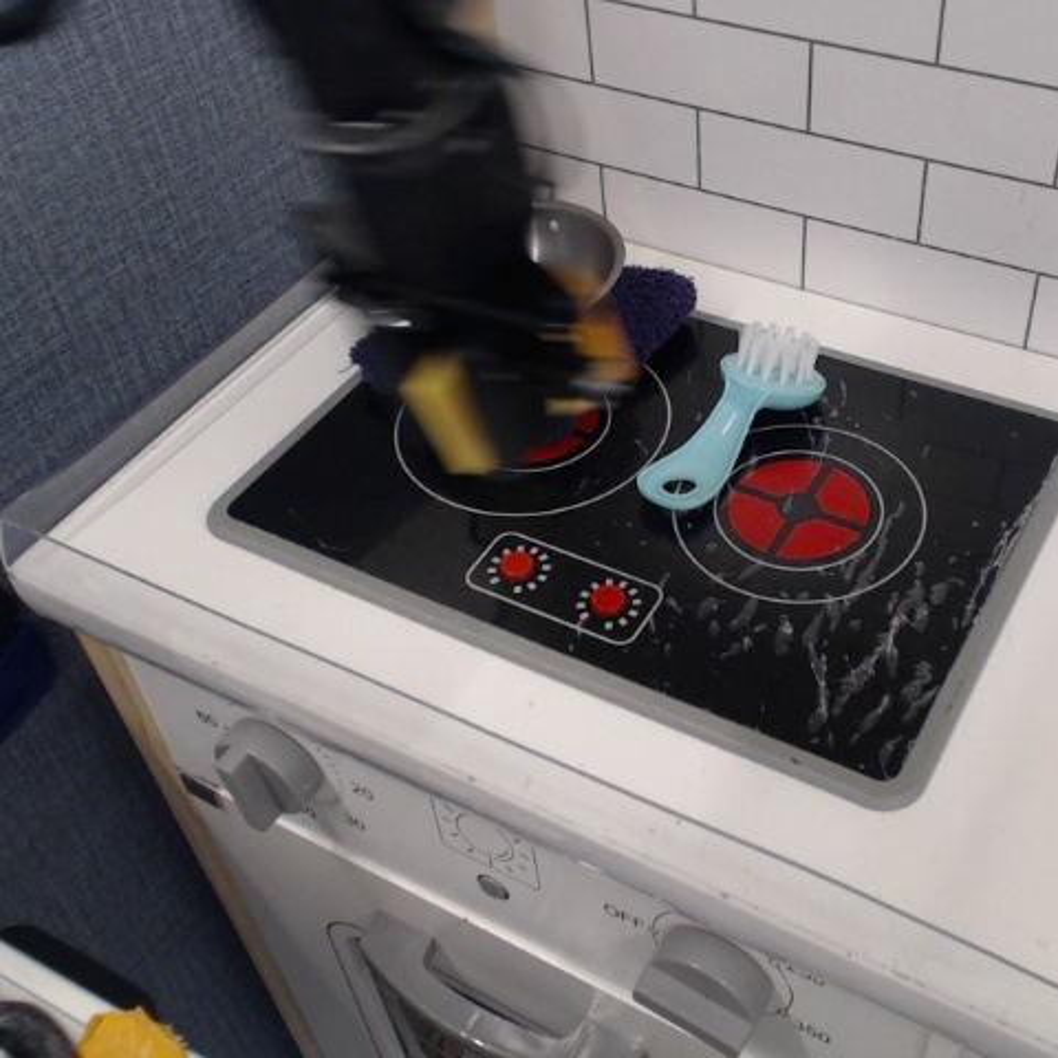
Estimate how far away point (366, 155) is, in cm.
31.5
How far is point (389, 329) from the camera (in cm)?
37.3
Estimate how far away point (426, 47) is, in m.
0.31
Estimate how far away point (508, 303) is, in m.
0.34
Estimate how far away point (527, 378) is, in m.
0.36
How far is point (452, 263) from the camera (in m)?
0.34
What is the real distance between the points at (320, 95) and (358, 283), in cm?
7.9
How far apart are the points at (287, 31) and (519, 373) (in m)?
0.10
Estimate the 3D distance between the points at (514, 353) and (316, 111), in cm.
7.6
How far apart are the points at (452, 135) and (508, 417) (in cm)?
8.0
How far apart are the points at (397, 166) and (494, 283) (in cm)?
3.9
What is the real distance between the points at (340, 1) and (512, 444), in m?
0.13
